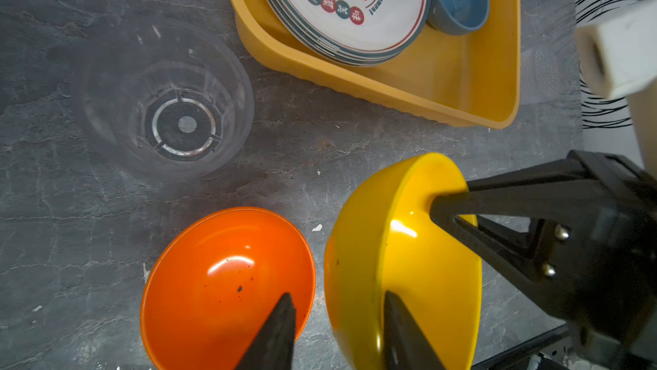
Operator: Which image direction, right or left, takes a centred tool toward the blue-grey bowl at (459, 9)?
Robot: Right.
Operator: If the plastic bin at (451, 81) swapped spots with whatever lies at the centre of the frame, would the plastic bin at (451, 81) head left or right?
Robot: Left.
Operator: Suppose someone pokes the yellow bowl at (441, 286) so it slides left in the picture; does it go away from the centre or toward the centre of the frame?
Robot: Toward the centre.
